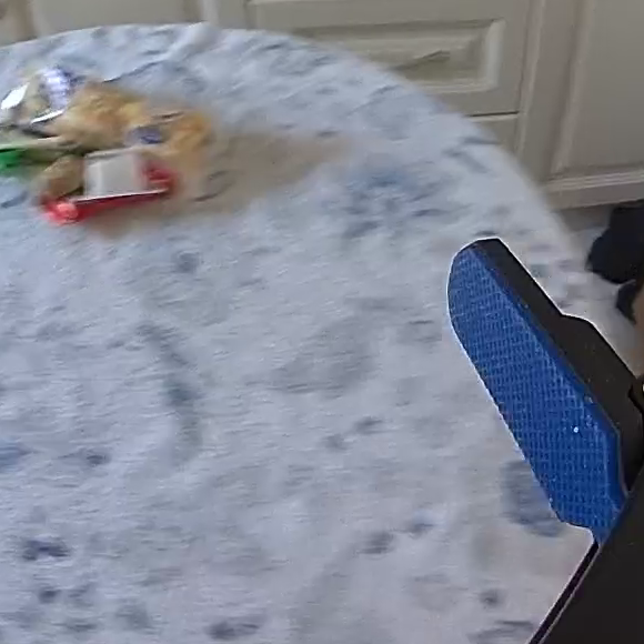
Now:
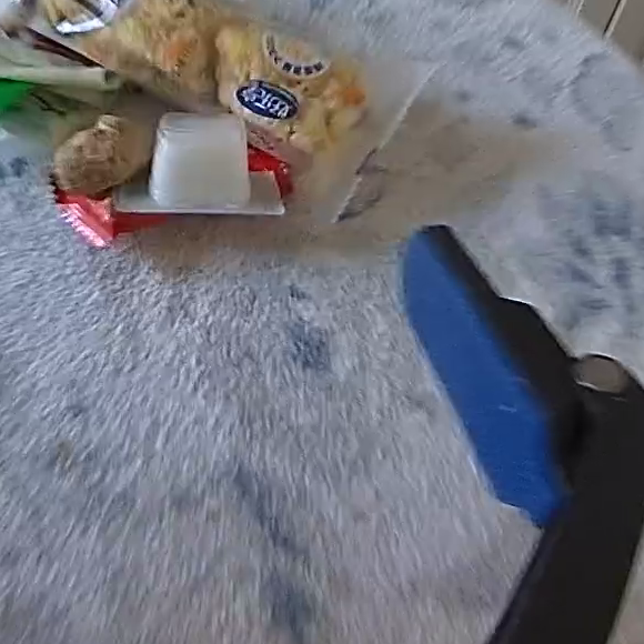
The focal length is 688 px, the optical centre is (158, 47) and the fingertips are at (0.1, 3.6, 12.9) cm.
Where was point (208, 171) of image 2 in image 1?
[115, 175]
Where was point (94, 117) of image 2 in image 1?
[59, 160]
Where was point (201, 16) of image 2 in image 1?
[113, 98]
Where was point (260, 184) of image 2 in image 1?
[146, 179]
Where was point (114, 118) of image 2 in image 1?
[70, 158]
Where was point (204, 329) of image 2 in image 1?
[126, 260]
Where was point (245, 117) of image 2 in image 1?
[137, 146]
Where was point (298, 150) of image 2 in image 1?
[167, 159]
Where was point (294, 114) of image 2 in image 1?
[165, 140]
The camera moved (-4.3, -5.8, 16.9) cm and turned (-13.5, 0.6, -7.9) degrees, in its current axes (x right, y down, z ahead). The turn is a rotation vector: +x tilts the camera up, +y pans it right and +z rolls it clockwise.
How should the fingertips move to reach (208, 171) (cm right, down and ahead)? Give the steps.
In image 1: (115, 175)
Lens distortion: small
Without the rotation = (115, 175) rotated by (13.5, -0.6, 7.9) degrees = (103, 4)
Parallax in y = 4 - 171 = -167 px
Pixels from centre = 4 - 47 = -43 px
Depth = (focal length * move down - pixels from centre * move ahead) / parallax = (688 * (-5.8) - (-43) * 16.9) / (-167) = (-3990.4 - (-726.7)) / (-167) = -3263.7 / (-167) = 19.5 cm
Right of the camera = (x - centre x) * depth / focal length = (208 - 158) * 19.5 / 688 = 1.4 cm
Down from the camera = (y - centre y) * depth / focal length = (171 - 47) * 19.5 / 688 = 3.5 cm
From the fingertips = (right, down, depth) - fingertips = (1.4, 3.5, 19.5) - (0.1, 3.6, 12.9) = (1.3, -0.1, 6.6) cm
Between the fingers? no
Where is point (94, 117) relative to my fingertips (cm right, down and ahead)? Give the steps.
In image 1: (59, 160)
Lens distortion: small
Without the rotation = (59, 160) rotated by (13.5, -0.6, 7.9) degrees = (49, -18)
Parallax in y = -18 - 117 = -135 px
Pixels from centre = -18 - 47 = -65 px
Depth = (focal length * move down - pixels from centre * move ahead) / parallax = (688 * (-5.8) - (-65) * 16.9) / (-135) = (-3990.4 - (-1098.5)) / (-135) = -2891.9 / (-135) = 21.4 cm
Right of the camera = (x - centre x) * depth / focal length = (94 - 158) * 21.4 / 688 = -2.0 cm
Down from the camera = (y - centre y) * depth / focal length = (117 - 47) * 21.4 / 688 = 2.2 cm
From the fingertips = (right, down, depth) - fingertips = (-2.0, 2.2, 21.4) - (0.1, 3.6, 12.9) = (-2.1, -1.4, 8.5) cm
Between the fingers? no
